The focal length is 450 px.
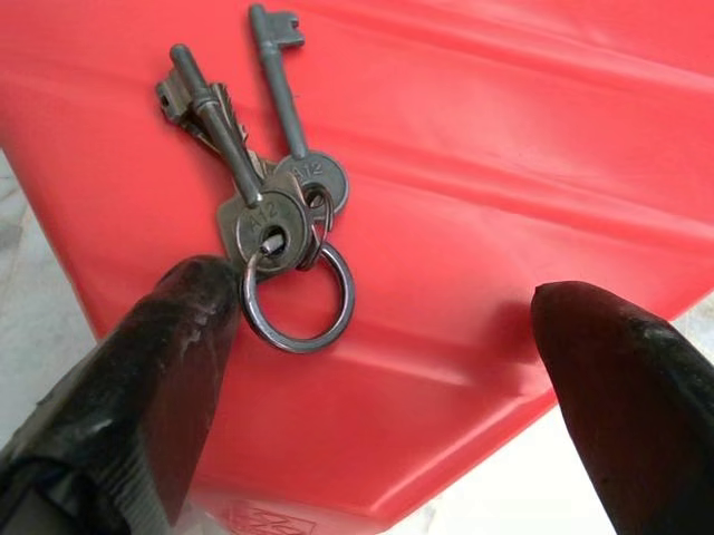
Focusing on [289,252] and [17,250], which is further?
[17,250]

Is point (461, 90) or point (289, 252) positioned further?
point (461, 90)

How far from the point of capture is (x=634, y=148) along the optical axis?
0.12m

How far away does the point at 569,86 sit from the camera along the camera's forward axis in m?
0.12

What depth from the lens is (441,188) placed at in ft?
0.37

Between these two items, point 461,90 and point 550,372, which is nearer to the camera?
point 550,372

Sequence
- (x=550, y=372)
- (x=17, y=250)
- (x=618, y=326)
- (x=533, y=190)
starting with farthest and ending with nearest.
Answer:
(x=17, y=250) → (x=533, y=190) → (x=550, y=372) → (x=618, y=326)

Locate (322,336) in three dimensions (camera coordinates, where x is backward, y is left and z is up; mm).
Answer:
(-100, 7, -17)

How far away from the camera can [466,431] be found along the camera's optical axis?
0.11 m

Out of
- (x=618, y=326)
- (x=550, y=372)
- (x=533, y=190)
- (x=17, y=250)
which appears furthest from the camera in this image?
(x=17, y=250)

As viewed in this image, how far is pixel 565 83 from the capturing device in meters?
0.12

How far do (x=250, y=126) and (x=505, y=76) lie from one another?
70 mm

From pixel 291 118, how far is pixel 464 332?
0.07 metres

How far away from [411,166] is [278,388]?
6.3 cm

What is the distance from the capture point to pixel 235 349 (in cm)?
10.3

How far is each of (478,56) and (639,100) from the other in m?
0.05

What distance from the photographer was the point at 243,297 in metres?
0.10

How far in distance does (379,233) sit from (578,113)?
0.07m

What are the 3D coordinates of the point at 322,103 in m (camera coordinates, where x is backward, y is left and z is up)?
(-0.116, 0.009, 0.040)

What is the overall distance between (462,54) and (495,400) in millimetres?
93

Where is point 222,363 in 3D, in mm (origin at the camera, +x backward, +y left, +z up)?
(-84, 25, -20)

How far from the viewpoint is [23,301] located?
20.47 inches

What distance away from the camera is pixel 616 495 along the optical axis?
0.07 m
